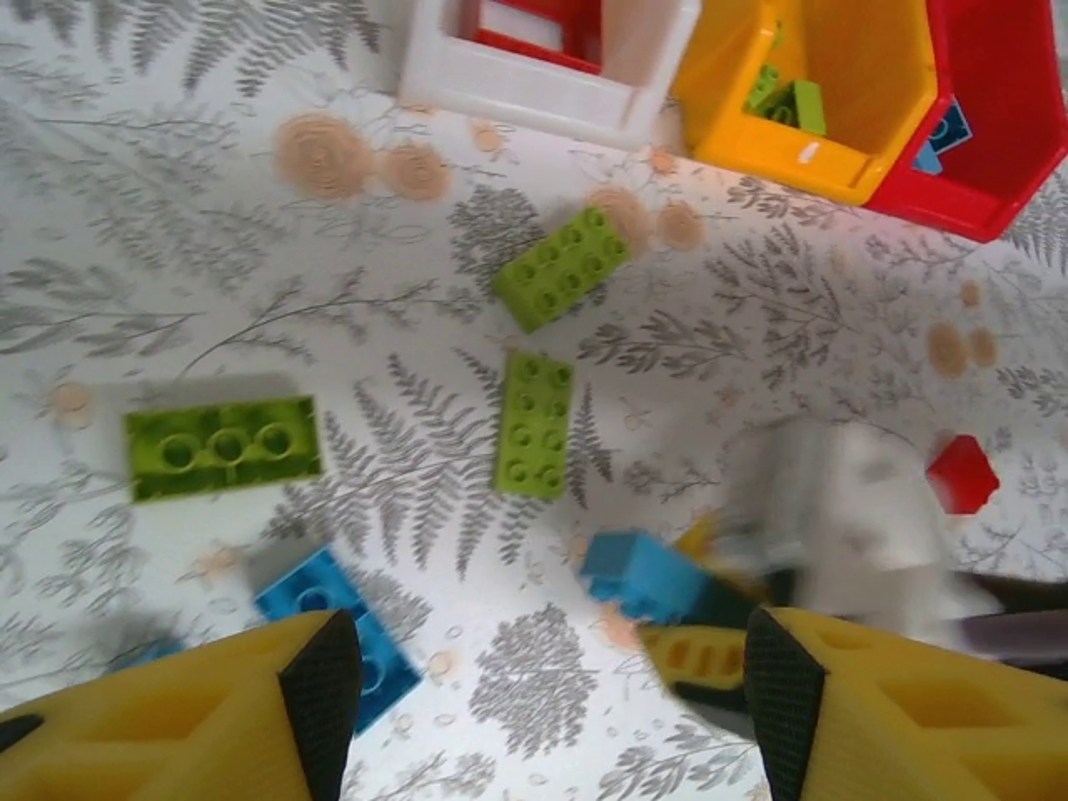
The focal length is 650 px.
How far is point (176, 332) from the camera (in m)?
0.250
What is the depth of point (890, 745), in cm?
5.7
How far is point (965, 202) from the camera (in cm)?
40.4
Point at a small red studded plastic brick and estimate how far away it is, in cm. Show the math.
Position in the image: (962, 474)
Opposite edges: (947, 448), (979, 508)
Apparent span = √((979 - 947)² + (508 - 448)²) = 68 px
Actual span ≈ 4.1 cm
Distance = focal length · actual span / apparent span = 650 · 4.1 / 68 = 39.2 cm
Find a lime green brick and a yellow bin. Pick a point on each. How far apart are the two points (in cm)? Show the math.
Lime green brick: pixel (531, 446), depth ≈ 29.0 cm
Yellow bin: pixel (865, 50), depth ≈ 37.9 cm
Difference across the image ≈ 29.9 cm
Depth difference = 37.9 - 29.0 = 8.9 cm
Distance = √(difference across the image² + depth difference²) = √(29.9² + 8.9²) = 31.2 cm
